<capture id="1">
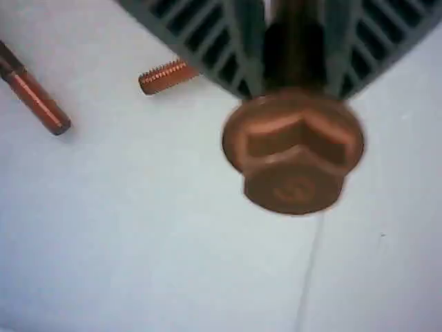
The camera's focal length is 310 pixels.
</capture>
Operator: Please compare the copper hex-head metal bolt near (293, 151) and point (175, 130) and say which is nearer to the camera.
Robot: the copper hex-head metal bolt near (293, 151)
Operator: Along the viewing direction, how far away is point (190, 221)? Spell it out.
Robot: two hundred seventy-six millimetres
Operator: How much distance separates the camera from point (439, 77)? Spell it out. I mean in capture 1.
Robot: two hundred sixty-nine millimetres
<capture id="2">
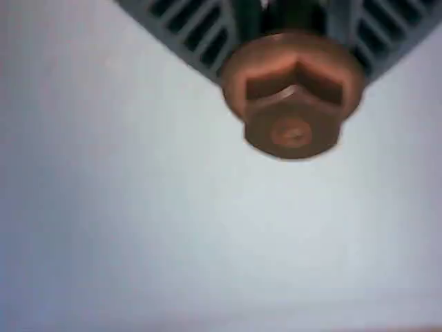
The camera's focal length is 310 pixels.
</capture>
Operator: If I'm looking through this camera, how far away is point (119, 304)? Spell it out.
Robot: two hundred fifty-four millimetres
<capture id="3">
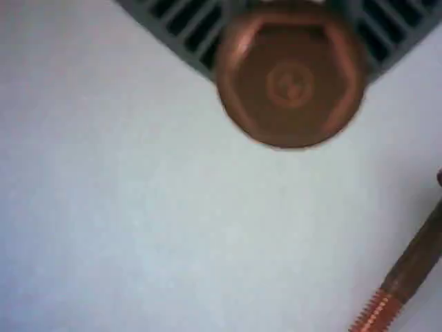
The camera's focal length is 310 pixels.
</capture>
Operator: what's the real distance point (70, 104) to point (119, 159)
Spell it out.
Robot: forty-nine millimetres
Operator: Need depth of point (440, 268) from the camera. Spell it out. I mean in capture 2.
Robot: two hundred fifty-nine millimetres
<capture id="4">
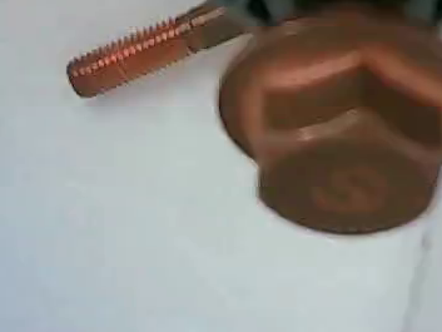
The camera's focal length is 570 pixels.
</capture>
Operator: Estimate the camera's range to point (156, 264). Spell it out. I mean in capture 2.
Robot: two hundred sixty millimetres
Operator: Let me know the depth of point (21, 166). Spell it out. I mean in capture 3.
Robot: two hundred twenty-six millimetres
